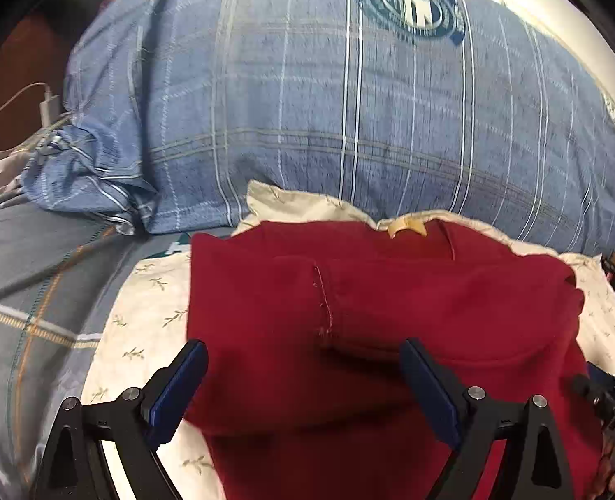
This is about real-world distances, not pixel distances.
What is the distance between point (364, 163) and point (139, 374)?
0.310m

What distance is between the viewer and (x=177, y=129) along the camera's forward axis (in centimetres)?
27.1

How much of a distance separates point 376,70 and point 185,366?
0.332m

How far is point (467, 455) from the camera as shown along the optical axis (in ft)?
0.126

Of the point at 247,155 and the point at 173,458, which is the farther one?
the point at 247,155

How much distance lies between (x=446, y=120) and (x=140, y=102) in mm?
395

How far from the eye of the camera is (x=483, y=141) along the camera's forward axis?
26.4 cm

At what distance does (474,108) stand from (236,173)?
0.327 meters

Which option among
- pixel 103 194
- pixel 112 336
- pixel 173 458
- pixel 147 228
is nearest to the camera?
pixel 173 458

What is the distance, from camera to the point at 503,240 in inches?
11.63

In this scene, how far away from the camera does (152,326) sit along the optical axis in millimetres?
188

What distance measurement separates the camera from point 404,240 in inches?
10.66

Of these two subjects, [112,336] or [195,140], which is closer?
[112,336]

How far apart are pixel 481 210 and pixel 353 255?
225mm

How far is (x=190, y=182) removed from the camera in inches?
11.87

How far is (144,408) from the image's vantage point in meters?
0.056

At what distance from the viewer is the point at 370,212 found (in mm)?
322

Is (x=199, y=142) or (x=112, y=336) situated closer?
(x=112, y=336)

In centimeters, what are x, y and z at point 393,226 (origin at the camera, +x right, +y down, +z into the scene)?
(10.0, -2.9, 28.8)

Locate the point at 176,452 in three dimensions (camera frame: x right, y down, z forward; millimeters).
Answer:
(-86, 130, 110)

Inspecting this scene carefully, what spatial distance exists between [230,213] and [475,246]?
319 millimetres

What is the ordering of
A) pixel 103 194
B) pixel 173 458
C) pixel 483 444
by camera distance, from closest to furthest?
1. pixel 483 444
2. pixel 173 458
3. pixel 103 194

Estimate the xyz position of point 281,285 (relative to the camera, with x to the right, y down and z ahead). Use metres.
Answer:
(-0.018, 0.026, 0.182)
